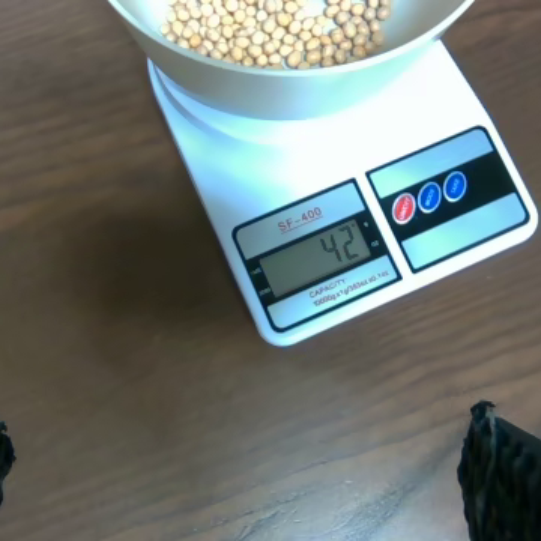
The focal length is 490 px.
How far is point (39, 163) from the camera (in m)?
0.271
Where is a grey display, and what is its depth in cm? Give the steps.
Position in the image: (332, 250)
Endpoints: (268, 278), (363, 238)
Span in the image = √((363 - 268)² + (278 - 238)²) = 103 px
True span ≈ 5.1 cm
Distance = focal length × true span / span in the image = 490 × 5.1 / 103 = 24.3 cm
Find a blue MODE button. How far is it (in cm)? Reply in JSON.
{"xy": [456, 182], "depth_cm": 24.2}
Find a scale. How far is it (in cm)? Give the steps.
Position in the image: (362, 197)
Endpoints: (206, 209), (472, 93)
Span in the image = √((472 - 206)² + (209 - 93)²) = 290 px
True span ≈ 14.9 cm
Distance = focal length × true span / span in the image = 490 × 14.9 / 290 = 25.2 cm
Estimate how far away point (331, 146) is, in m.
0.244
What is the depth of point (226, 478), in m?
0.229
